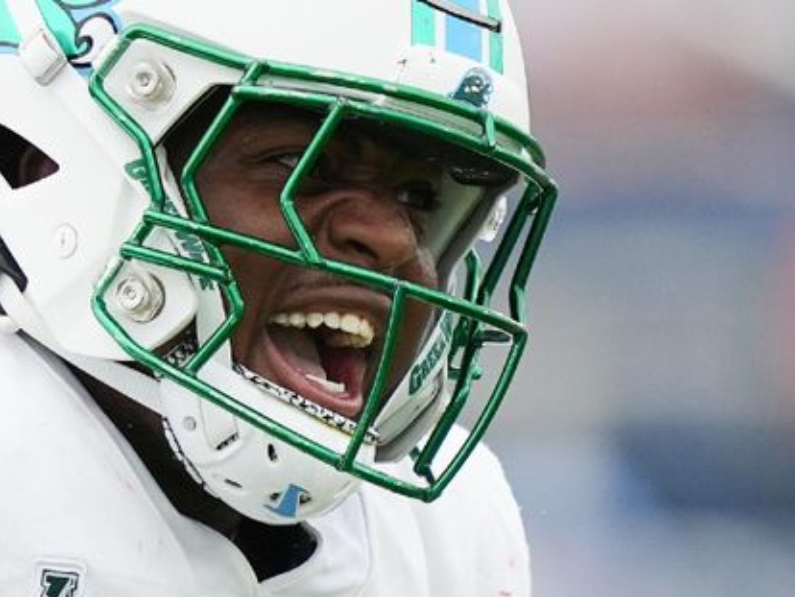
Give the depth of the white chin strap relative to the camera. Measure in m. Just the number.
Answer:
2.01
